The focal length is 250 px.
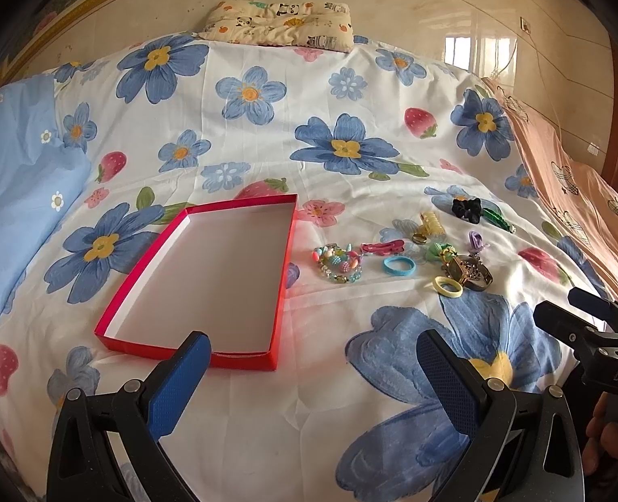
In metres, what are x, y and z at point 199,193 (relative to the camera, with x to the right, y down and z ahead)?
(-0.233, -0.124, 0.490)

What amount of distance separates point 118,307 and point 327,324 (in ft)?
0.825

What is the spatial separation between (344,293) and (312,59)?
633 mm

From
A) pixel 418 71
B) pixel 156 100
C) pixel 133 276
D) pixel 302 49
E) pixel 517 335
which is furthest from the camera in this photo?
pixel 418 71

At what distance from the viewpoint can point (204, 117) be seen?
53.4cm

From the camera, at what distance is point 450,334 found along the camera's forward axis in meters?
0.194

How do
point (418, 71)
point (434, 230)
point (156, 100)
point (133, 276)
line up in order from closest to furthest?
point (133, 276)
point (434, 230)
point (156, 100)
point (418, 71)

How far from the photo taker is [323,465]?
118 millimetres

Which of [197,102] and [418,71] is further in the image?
[418,71]

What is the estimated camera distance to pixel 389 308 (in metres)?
0.232

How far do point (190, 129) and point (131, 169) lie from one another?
198 millimetres

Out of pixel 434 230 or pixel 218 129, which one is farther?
pixel 218 129

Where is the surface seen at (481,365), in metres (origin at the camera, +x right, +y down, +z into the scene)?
(0.156, 0.102, 0.167)

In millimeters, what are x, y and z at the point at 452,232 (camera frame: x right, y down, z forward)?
(232, -32, 357)

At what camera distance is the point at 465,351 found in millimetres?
182

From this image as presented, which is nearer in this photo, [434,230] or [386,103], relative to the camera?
[434,230]

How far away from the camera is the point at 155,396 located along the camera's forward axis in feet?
0.189

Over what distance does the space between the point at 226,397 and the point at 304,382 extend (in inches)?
2.41

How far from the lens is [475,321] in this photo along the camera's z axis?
0.685 ft

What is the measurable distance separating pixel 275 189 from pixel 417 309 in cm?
34.3

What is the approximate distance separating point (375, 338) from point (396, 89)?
725mm

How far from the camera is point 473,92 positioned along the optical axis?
0.603m

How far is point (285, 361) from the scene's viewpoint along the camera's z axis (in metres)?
0.190
